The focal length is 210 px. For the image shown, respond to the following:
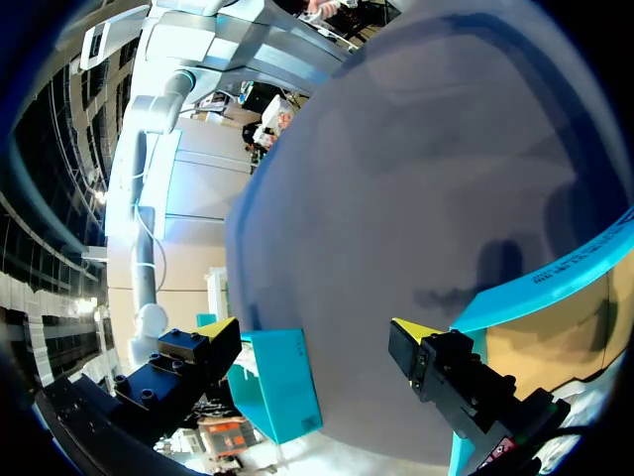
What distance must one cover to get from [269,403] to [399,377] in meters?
0.29

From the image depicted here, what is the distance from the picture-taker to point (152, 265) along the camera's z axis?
1.755 ft

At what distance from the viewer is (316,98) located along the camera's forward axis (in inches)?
20.54

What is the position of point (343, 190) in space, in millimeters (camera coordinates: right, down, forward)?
(58, -108, 421)

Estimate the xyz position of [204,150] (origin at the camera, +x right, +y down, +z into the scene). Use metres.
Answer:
(-1.504, -1.262, 2.369)

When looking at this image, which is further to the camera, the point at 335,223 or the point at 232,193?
the point at 232,193

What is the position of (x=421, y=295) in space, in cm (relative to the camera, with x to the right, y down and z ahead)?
(15.8, 7.7, 27.7)

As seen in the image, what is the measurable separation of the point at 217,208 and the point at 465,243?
8.336 ft

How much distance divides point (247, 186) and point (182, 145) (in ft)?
7.22

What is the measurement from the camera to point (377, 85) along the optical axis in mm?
345

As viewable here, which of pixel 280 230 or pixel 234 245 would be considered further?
pixel 234 245

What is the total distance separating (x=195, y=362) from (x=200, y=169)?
2.82 meters

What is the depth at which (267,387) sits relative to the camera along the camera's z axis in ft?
1.26

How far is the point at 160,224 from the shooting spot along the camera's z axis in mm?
1528

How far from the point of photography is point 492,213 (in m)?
0.20

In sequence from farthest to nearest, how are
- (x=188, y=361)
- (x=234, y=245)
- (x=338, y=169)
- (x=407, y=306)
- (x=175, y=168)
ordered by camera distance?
1. (x=175, y=168)
2. (x=234, y=245)
3. (x=338, y=169)
4. (x=407, y=306)
5. (x=188, y=361)

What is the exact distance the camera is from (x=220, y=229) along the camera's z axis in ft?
7.50

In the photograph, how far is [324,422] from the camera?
1.318ft

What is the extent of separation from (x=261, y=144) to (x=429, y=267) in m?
2.77

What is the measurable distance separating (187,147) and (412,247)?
9.708ft

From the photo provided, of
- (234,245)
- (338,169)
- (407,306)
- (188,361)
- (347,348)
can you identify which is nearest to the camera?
(188,361)

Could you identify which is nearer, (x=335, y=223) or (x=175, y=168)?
(x=335, y=223)

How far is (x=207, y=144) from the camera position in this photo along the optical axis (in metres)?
2.41
